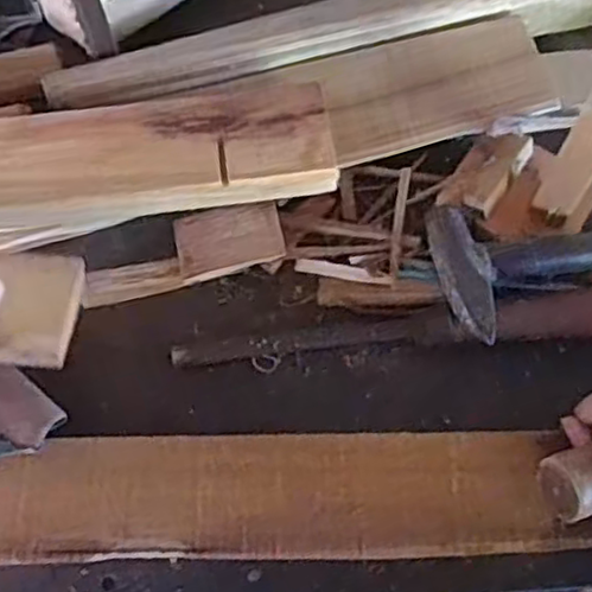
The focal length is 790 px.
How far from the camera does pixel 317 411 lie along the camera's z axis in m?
0.423

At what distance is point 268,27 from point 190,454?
0.270m

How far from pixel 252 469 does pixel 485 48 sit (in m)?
0.298

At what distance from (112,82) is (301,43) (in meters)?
0.117

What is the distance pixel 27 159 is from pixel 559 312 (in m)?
0.306

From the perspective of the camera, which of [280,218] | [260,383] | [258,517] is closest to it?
[258,517]

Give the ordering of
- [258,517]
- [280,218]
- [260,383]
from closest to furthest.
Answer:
[258,517]
[260,383]
[280,218]

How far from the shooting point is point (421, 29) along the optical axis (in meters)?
0.501

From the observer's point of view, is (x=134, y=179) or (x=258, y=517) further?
(x=134, y=179)

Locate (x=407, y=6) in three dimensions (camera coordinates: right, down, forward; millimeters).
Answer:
(71, -182, 502)

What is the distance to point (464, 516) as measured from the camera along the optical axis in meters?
0.370

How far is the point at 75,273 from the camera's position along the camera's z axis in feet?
1.369

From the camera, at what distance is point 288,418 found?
0.419 m

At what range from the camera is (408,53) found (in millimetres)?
493

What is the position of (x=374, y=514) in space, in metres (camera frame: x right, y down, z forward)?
(0.037, 0.104, 0.370)

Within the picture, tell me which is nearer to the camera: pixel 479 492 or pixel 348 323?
pixel 479 492

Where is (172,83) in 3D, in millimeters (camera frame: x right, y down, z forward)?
(-72, -125, 479)

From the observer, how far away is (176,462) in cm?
38.5

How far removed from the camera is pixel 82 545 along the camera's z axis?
371mm

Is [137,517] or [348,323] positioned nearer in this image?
[137,517]

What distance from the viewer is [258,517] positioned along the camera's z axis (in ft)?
1.224

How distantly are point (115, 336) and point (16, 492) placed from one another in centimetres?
9.9

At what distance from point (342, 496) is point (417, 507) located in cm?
3.6
